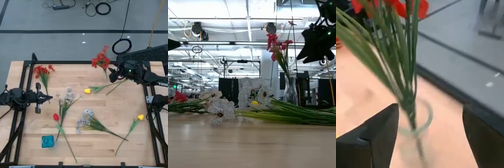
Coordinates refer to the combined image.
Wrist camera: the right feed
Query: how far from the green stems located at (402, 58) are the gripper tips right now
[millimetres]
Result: ~49 millimetres.
